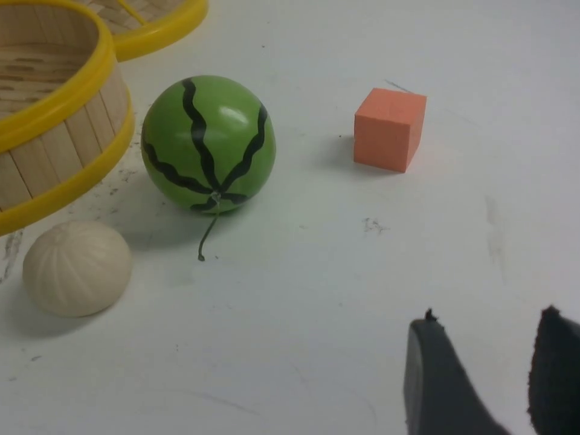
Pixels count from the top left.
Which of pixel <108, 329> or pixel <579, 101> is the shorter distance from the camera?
Pixel <108, 329> is nearer.
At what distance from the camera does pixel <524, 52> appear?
The depth is 43.1 centimeters.
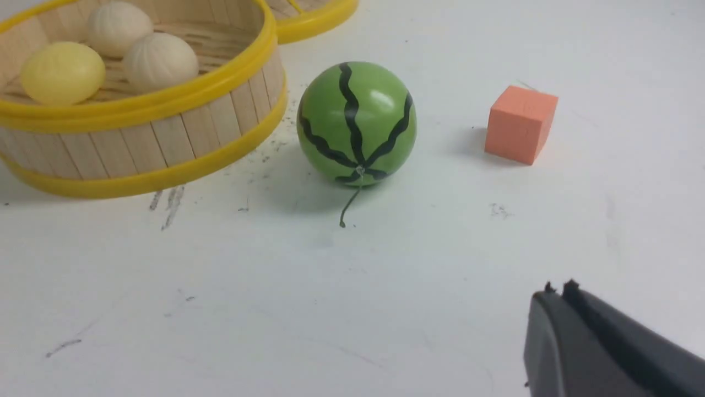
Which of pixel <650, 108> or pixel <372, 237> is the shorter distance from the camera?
Pixel <372, 237> is nearer.
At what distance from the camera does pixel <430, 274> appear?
The depth is 27.1 centimeters.
